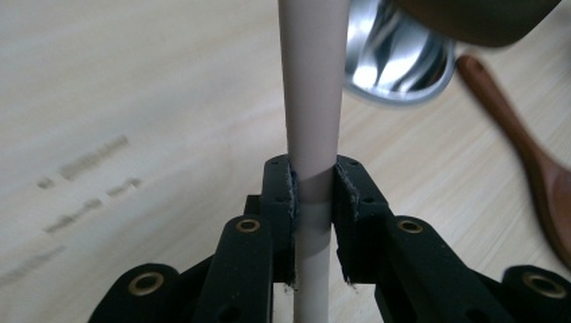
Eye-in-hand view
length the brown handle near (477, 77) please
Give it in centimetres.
10.1

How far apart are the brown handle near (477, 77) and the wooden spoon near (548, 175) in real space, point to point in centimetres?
9.5

